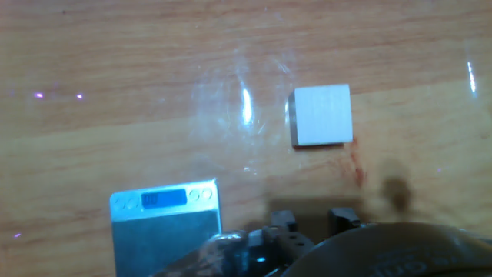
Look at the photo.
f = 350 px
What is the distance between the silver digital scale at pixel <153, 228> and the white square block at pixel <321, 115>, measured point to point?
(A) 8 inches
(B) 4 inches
A

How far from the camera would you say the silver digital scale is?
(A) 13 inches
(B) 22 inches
A

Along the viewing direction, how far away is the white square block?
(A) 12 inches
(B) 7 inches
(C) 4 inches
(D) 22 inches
A

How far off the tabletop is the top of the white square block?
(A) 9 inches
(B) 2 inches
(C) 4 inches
B

